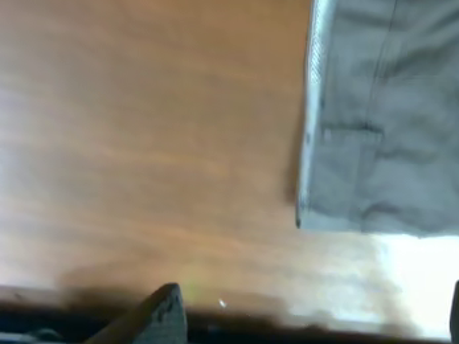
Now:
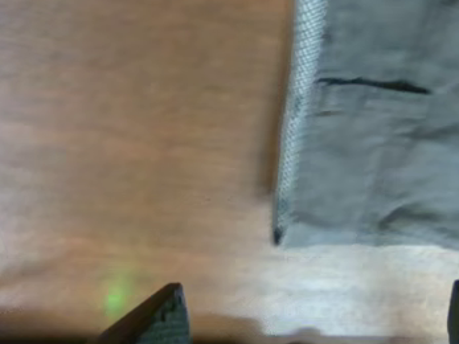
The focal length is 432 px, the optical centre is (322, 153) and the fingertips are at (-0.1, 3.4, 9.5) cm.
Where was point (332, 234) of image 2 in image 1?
[333, 220]
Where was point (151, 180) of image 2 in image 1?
[222, 188]
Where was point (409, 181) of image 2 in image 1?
[376, 186]
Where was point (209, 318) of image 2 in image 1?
[252, 297]
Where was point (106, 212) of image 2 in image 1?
[194, 210]
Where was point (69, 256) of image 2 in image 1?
[168, 242]
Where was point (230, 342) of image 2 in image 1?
[266, 320]
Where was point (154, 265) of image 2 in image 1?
[220, 251]
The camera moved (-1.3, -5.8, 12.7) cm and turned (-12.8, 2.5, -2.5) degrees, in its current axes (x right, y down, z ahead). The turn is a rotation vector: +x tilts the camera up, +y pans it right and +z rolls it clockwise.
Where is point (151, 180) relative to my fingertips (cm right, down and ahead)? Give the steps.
In image 1: (222, 188)
Lens distortion: small
Without the rotation = (222, 188) rotated by (12.8, -2.5, 2.5) degrees = (202, 86)
Parallax in y = 86 - 180 = -94 px
Pixels from centre = 86 - 153 = -67 px
Depth = (focal length × move down - pixels from centre × move ahead) / parallax = (432 × (-5.8) - (-67) × 12.7) / (-94) = (-2505.6 - (-850.9)) / (-94) = -1654.7 / (-94) = 17.6 cm
Right of the camera = (x - centre x) × depth / focal length = (151 - 322) × 17.6 / 432 = -7.0 cm
Down from the camera = (y - centre y) × depth / focal length = (180 - 153) × 17.6 / 432 = 1.1 cm
Offset = (right, down, depth) - fingertips = (-7.0, 1.1, 17.6) - (-0.1, 3.4, 9.5) = (-6.9, -2.3, 8.1) cm
Between the fingers? no
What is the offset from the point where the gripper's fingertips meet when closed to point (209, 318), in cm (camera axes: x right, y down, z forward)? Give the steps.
In image 1: (252, 297)
Lens distortion: small
Without the rotation = (252, 297) rotated by (12.8, -2.5, 2.5) degrees = (232, 193)
Parallax in y = 193 - 318 = -125 px
Pixels from centre = 193 - 153 = 40 px
Depth = (focal length × move down - pixels from centre × move ahead) / parallax = (432 × (-5.8) - 40 × 12.7) / (-125) = (-2505.6 - 508) / (-125) = -3013.6 / (-125) = 24.1 cm
Right of the camera = (x - centre x) × depth / focal length = (209 - 322) × 24.1 / 432 = -6.3 cm
Down from the camera = (y - centre y) × depth / focal length = (318 - 153) × 24.1 / 432 = 9.2 cm
Offset = (right, down, depth) - fingertips = (-6.3, 9.2, 24.1) - (-0.1, 3.4, 9.5) = (-6.2, 5.8, 14.6) cm
Between the fingers? no
